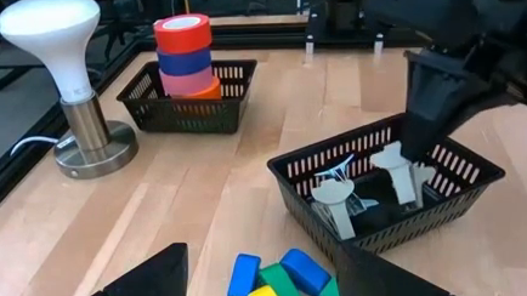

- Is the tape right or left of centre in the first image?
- left
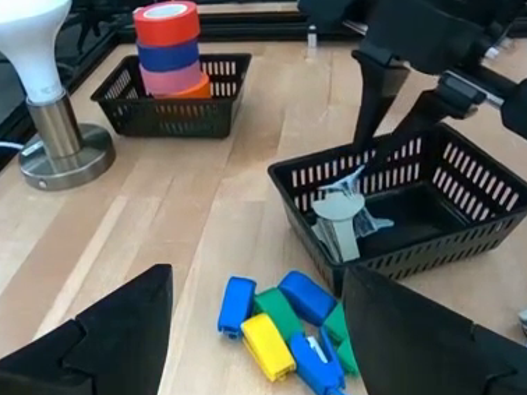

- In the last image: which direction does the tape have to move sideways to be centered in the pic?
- right
